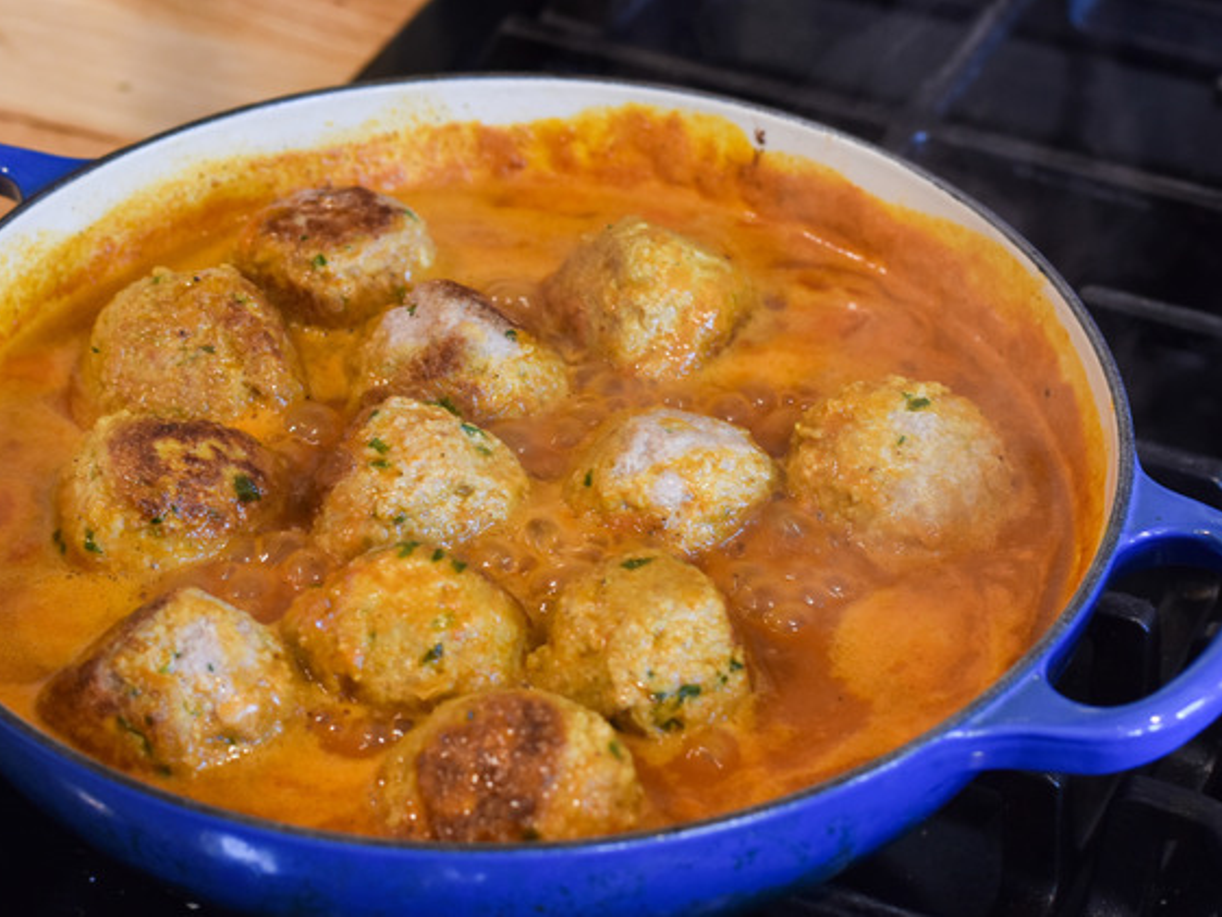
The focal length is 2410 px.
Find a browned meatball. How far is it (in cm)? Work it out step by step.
Pixel: (508, 772)
Edges: (380, 776), (632, 769)
Span in pixels = √((632 − 380)² + (776 − 769)²) = 252 px
Actual span ≈ 5.8 cm
Depth = focal length × actual span ÷ span in pixels = 2410 × 5.8 ÷ 252 = 55.5 cm
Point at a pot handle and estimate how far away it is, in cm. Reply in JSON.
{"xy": [1170, 706], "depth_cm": 52.8}
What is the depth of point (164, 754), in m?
0.58
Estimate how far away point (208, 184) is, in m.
0.77
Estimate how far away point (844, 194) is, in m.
0.75
